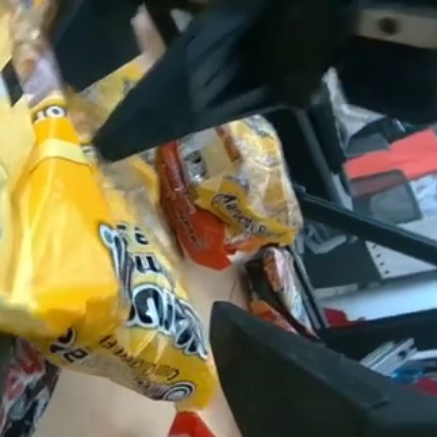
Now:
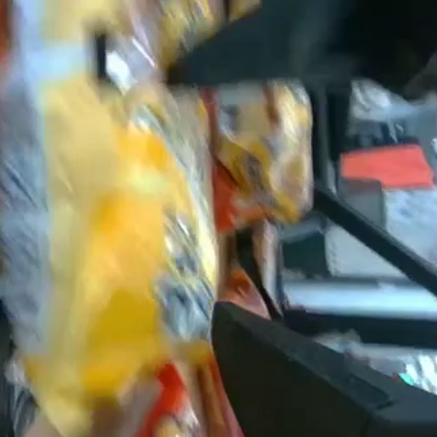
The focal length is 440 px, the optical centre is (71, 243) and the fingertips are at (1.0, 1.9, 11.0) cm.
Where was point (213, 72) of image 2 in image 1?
[127, 143]
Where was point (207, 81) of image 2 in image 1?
[125, 154]
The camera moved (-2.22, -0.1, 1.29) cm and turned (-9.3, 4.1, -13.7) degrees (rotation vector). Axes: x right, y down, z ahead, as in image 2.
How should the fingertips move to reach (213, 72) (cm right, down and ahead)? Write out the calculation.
In image 1: (127, 143)
Lens distortion: small
Corrected for the turn = (127, 143) rotated by (9.3, -4.1, 13.7) degrees = (129, 80)
Parallax in x = 129 - 213 = -84 px
Pixels from centre = 129 - 71 = 58 px
Depth = (focal length * move right - pixels from centre * move ahead) / parallax = (440 * (-2.22) - 58 * 1.29) / (-84) = (-976.8 - 74.82) / (-84) = -1051.62 / (-84) = 12.5 cm
Right of the camera = (x - centre x) * depth / focal length = (213 - 71) * 12.5 / 440 = 4.0 cm
Down from the camera = (y - centre y) * depth / focal length = (72 - 243) * 12.5 / 440 = -4.9 cm
From the fingertips = (right, down, depth) - fingertips = (4.0, -4.9, 12.5) - (1.0, 1.9, 11.0) = (3.0, -6.8, 1.5) cm
Between the fingers? no
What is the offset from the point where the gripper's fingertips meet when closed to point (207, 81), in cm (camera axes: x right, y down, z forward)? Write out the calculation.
In image 1: (125, 154)
Lens distortion: small
Corrected for the turn = (125, 154) rotated by (9.3, -4.1, 13.7) degrees = (124, 91)
Parallax in x = 124 - 207 = -83 px
Pixels from centre = 124 - 71 = 53 px
Depth = (focal length * move right - pixels from centre * move ahead) / parallax = (440 * (-2.22) - 53 * 1.29) / (-83) = (-976.8 - 68.37) / (-83) = -1045.17 / (-83) = 12.6 cm
Right of the camera = (x - centre x) * depth / focal length = (207 - 71) * 12.6 / 440 = 3.9 cm
Down from the camera = (y - centre y) * depth / focal length = (81 - 243) * 12.6 / 440 = -4.6 cm
From the fingertips = (right, down, depth) - fingertips = (3.9, -4.6, 12.6) - (1.0, 1.9, 11.0) = (2.9, -6.5, 1.6) cm
Between the fingers? no
